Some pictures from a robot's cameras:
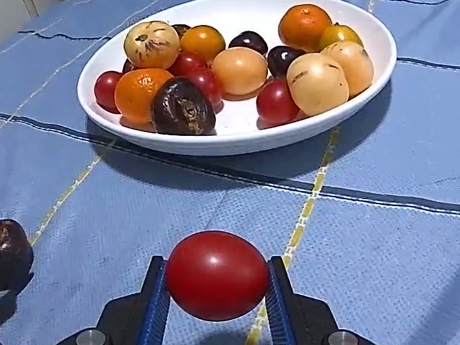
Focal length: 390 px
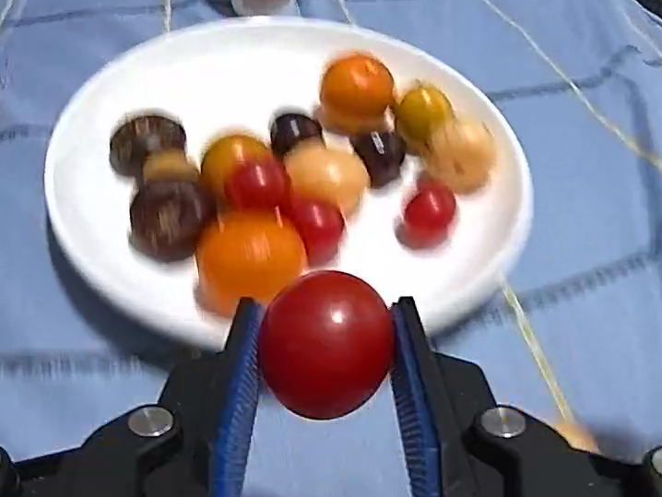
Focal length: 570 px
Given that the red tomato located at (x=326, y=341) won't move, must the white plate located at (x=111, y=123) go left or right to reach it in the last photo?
right
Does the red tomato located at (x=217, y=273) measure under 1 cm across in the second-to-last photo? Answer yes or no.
no
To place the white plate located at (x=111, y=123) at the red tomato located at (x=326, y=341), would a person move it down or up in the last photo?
down
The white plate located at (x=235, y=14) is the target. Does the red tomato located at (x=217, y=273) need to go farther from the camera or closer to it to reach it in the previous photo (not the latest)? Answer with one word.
farther
